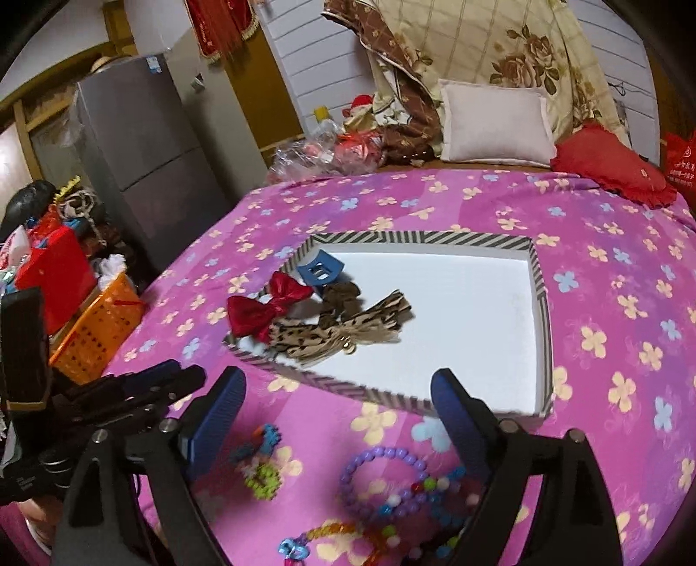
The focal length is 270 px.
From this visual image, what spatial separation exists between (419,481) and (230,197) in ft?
6.320

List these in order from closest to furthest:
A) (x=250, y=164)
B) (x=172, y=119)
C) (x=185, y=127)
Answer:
(x=172, y=119) → (x=185, y=127) → (x=250, y=164)

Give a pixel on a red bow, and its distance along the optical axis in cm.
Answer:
(266, 309), 28.6 cm

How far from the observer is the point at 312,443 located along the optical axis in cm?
20.9

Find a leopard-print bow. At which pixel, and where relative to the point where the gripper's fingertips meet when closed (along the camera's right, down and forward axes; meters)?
(344, 335), offset (0.008, 0.002, 0.143)

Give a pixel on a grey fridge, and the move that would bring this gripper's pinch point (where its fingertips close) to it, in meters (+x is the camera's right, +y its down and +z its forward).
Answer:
(144,152), offset (-0.939, -0.748, 0.776)

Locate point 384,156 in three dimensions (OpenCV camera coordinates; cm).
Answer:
(17.4, -50.3, 84.0)

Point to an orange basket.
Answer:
(96, 331)

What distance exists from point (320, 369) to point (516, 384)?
0.191 meters

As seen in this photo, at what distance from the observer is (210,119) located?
52.17 inches

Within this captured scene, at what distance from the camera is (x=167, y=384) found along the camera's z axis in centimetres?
15.0

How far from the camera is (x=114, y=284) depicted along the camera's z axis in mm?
429

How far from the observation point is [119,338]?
1.483 feet

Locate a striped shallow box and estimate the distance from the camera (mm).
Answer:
(348,388), 211 mm

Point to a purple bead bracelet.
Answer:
(383, 479)

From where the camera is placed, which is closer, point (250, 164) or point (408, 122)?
point (408, 122)

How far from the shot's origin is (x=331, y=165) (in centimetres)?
87.9

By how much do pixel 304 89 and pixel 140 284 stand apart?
4.145 feet

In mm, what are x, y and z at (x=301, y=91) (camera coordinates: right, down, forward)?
(-166, -1005, 1002)

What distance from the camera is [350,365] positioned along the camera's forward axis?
0.851 feet

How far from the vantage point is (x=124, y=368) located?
0.386m

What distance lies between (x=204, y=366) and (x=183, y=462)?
0.975 feet

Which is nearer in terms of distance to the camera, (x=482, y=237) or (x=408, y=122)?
(x=482, y=237)
